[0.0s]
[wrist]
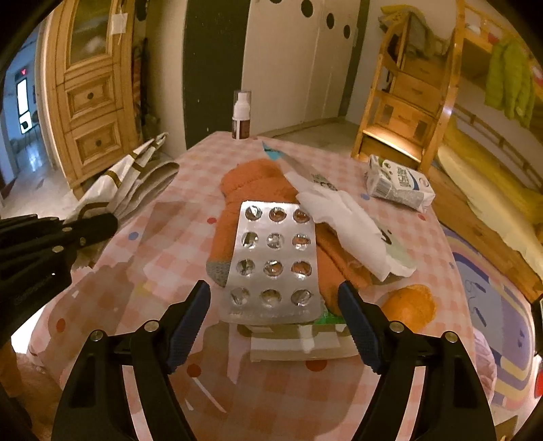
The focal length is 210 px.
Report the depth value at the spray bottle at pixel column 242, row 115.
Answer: Around 321 mm.
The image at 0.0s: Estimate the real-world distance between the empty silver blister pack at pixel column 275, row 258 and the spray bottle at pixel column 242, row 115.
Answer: 292 mm
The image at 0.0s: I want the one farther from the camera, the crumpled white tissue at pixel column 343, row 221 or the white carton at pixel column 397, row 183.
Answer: The white carton is farther.
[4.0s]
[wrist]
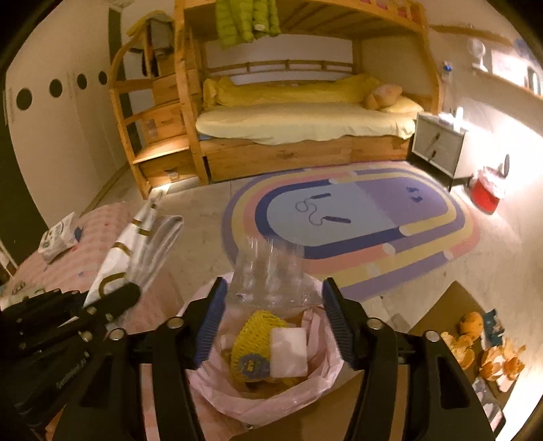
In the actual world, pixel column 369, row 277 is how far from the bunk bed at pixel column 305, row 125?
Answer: approx 889 mm
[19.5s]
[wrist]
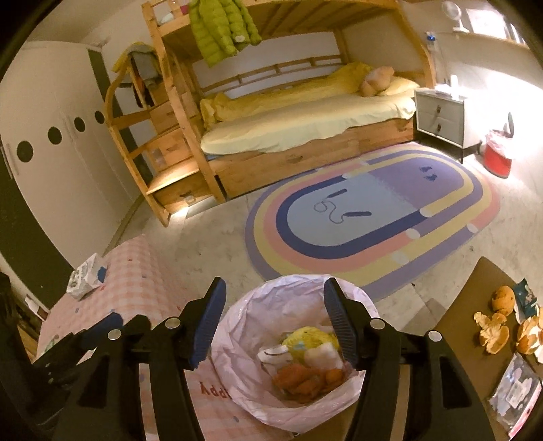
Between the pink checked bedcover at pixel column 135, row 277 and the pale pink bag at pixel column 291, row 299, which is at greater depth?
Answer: Probably the pale pink bag.
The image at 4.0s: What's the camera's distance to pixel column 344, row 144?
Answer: I'd say 1202 mm.
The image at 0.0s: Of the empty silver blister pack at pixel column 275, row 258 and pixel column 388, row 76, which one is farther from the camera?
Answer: Pixel column 388, row 76 is deeper.
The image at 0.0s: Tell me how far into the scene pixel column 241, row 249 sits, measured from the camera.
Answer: Pixel column 241, row 249 sits about 138 mm away.
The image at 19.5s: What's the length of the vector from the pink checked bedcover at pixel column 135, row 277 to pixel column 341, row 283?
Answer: About 361 mm apart.
